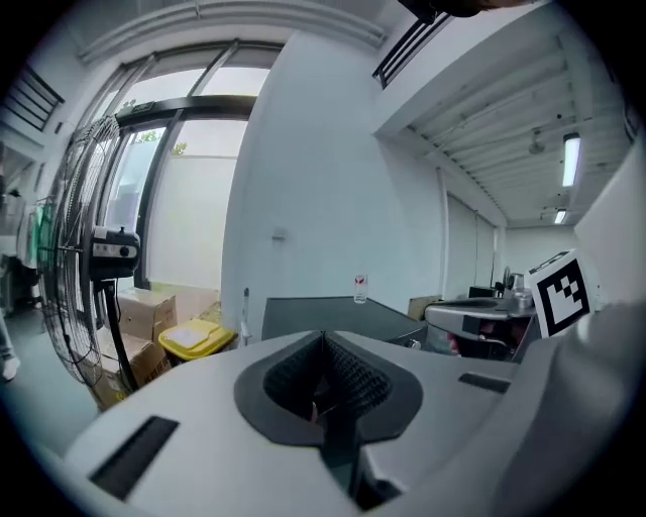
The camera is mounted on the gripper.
(1) depth check: the spot at pixel 279,245 beyond the spot at pixel 459,256?
Solution: no
(2) Checking: how far is the spot at pixel 293,284 from my camera right now? Report lengths in centimetres. A rough figure will do. Tell me briefly.
Solution: I'd say 113 cm.
(3) Depth estimate for the spot at pixel 186,299, please. Report lengths in centimetres. A rough figure will do. Tell me briefly.
Solution: I'd estimate 113 cm.
(4) Where along the depth axis is the spot at pixel 291,129, counting from the camera? Report lengths in centimetres. A rough figure will do. Tell me briefly.
Solution: Roughly 112 cm from the viewpoint.
(5) Depth to the spot at pixel 205,286, please. Report lengths in centimetres. A rough figure will do. Tell me briefly.
Solution: 121 cm from the camera.
(6) Work out how far the spot at pixel 437,219 is from the camera's viewpoint. Report lengths in centimetres. A rough figure will do. Tell me briefly.
Solution: Approximately 173 cm.
